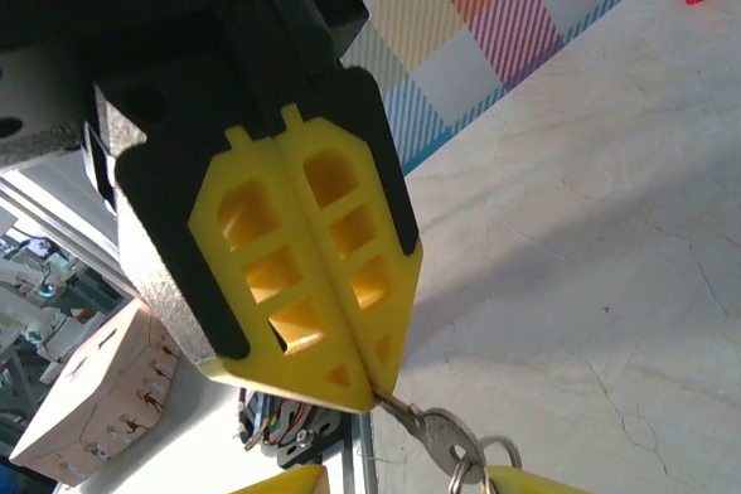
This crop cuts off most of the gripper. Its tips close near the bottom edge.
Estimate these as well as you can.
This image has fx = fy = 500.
How far forward, along the gripper's axis, is the key at (x=435, y=427) from the tips of the jaws, in metres? A rough figure will do. Return JSON. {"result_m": 0.01}
